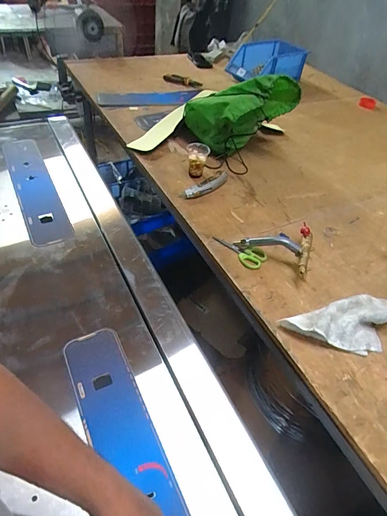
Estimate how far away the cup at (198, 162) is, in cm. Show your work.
Opposite edges: (195, 142), (198, 178)
Real size across the line of sight ≈ 10.2 cm
Size in pixels = √((198 - 195)² + (178 - 142)²) = 36 px
Focal length ≈ 350 px
Distance = focal length × real size / size in pixels = 350 × 10.2 / 36 = 99.2 cm
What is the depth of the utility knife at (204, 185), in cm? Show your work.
Opposite edges: (183, 196), (227, 174)
Real size across the line of sight ≈ 13.7 cm
Size in pixels = √((227 - 183)² + (196 - 174)²) = 49 px
Distance = focal length × real size / size in pixels = 350 × 13.7 / 49 = 97.9 cm
